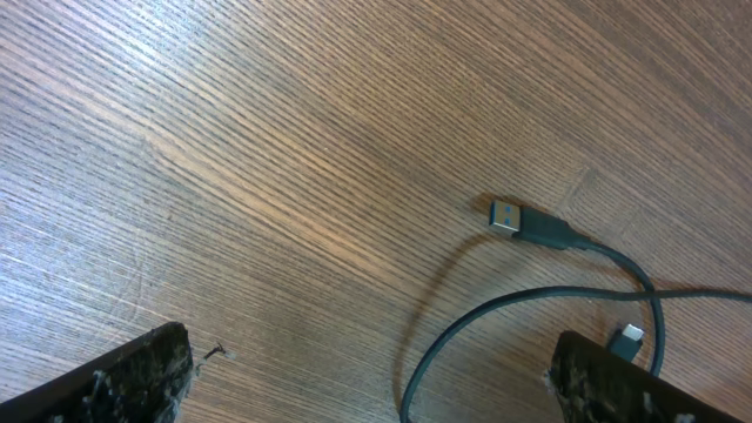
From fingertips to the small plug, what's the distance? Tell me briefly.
About 0.18 m from the small plug.
